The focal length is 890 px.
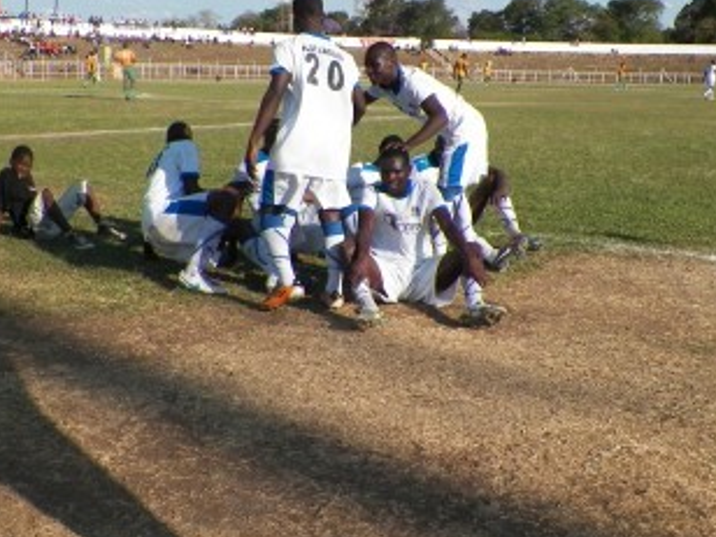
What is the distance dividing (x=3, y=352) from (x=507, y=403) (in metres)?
2.67

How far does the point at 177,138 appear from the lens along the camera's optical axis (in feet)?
22.1

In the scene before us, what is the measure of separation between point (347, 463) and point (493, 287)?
3011mm

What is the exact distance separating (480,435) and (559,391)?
71 centimetres

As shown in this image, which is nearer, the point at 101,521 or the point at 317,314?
the point at 101,521

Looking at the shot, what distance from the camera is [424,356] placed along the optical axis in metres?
4.82

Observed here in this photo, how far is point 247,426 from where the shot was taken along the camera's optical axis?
387cm

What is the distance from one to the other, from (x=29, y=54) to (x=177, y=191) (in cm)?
5443

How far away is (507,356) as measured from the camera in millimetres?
4850

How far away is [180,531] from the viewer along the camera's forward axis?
3005 mm

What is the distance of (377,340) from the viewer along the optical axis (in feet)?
16.8

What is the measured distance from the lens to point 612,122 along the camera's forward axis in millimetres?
23233

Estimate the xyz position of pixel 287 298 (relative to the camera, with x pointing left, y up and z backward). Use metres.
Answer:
(0.45, -0.19, -5.65)

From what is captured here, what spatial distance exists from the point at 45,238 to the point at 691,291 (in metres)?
5.25

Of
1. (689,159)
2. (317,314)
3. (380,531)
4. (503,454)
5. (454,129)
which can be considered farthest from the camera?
(689,159)

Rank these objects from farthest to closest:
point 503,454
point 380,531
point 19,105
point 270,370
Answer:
1. point 19,105
2. point 270,370
3. point 503,454
4. point 380,531

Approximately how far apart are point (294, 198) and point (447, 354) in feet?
4.62

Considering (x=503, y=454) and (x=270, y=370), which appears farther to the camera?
(x=270, y=370)

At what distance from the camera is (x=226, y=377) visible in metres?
4.47

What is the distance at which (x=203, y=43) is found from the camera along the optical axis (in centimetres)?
7059

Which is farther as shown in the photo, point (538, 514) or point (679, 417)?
point (679, 417)

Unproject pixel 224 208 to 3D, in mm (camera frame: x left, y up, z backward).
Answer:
(943, 428, -6208)

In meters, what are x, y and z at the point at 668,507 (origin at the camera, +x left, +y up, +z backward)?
(-1.11, -0.85, -3.23)
